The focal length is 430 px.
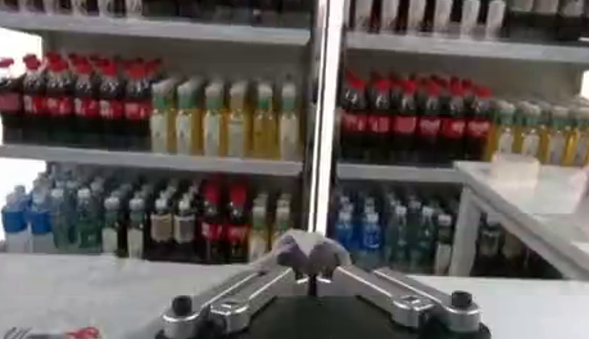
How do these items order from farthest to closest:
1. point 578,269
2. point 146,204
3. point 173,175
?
point 173,175
point 146,204
point 578,269

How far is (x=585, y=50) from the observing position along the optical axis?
1139 mm

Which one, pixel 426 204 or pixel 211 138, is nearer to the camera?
pixel 211 138

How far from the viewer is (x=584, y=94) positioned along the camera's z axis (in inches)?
57.83

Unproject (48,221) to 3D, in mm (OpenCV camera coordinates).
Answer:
(-721, 152, 1239)

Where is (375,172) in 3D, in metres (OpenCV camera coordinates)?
(0.223, 0.009, 1.175)

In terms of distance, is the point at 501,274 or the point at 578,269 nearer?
the point at 578,269

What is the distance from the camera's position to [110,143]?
1.209 meters

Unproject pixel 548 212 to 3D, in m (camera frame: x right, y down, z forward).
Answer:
(0.438, 0.074, 0.724)

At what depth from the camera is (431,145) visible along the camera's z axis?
1212 millimetres

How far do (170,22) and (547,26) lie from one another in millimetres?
1044

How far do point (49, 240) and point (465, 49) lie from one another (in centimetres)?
130.6

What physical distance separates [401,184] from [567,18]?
66.8 centimetres

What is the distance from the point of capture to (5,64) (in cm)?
118.5

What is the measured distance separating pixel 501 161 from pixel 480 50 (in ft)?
1.197

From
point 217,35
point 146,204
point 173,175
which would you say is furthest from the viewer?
point 173,175

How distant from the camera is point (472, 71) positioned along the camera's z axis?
1481 millimetres

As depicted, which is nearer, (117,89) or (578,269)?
(578,269)

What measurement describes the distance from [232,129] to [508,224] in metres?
0.726

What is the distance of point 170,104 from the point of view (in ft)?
3.933

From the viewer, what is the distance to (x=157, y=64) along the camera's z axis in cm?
131.3

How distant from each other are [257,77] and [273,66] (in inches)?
2.81

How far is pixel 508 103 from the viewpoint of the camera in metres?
1.224
